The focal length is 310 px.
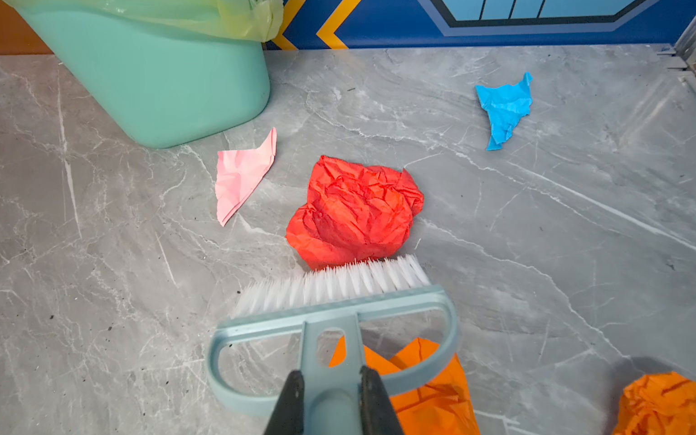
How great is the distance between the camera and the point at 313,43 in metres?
0.478

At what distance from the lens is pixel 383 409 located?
6.9 centimetres

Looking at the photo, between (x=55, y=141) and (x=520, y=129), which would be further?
(x=55, y=141)

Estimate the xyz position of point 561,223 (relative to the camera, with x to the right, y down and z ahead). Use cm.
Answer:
(18.0, 0.4, 27.0)

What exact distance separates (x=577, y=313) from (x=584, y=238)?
0.064 metres

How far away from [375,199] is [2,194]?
1.415 ft

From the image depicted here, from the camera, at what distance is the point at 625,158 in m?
0.302

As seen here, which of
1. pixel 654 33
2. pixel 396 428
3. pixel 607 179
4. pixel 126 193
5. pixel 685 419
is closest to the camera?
pixel 396 428

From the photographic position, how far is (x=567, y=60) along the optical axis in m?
0.388

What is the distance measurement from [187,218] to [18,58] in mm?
551

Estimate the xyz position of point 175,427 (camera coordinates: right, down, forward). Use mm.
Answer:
(-118, 134, 205)

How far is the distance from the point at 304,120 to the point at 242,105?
0.240 feet

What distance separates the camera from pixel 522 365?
214 mm

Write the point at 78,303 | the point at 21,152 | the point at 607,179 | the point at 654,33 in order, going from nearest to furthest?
the point at 78,303 → the point at 607,179 → the point at 21,152 → the point at 654,33

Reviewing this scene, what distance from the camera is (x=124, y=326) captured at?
0.244m

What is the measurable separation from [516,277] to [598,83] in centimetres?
27.0

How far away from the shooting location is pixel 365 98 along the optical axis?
0.379m

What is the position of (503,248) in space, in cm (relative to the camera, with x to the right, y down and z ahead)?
(12.7, 2.4, 26.0)

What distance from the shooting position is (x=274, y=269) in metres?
0.262

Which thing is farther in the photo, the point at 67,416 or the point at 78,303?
the point at 78,303

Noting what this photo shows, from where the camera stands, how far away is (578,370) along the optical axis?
211 millimetres

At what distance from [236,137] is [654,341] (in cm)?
40.3

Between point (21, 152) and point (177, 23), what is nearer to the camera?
point (177, 23)
